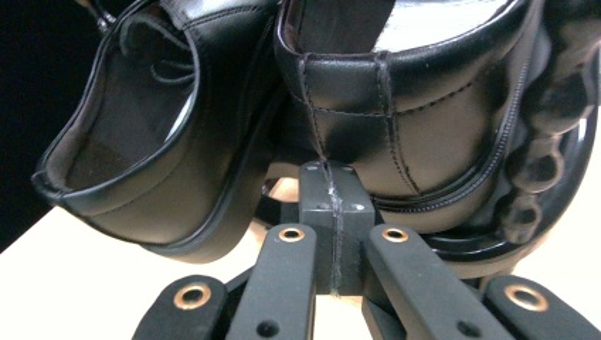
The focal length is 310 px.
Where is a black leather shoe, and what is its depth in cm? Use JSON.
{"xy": [155, 157], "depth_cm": 13.5}
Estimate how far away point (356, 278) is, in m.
0.08
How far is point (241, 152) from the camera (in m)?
0.18
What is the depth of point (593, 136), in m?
0.13
